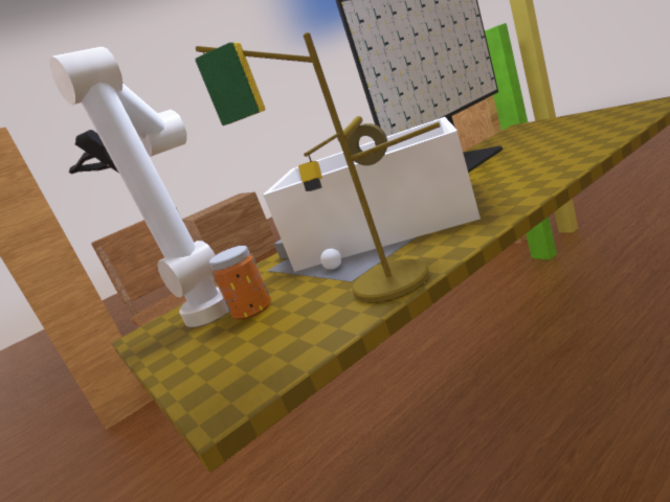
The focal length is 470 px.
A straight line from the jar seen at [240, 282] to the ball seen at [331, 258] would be 18 cm long.
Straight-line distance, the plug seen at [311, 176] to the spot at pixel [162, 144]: 53 cm.
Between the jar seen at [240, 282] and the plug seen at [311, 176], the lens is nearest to the plug.
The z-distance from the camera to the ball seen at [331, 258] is 88 cm.
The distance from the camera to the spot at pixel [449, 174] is 86 cm.
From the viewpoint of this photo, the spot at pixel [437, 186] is 87 cm away.
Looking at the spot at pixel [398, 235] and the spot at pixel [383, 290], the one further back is the spot at pixel [398, 235].
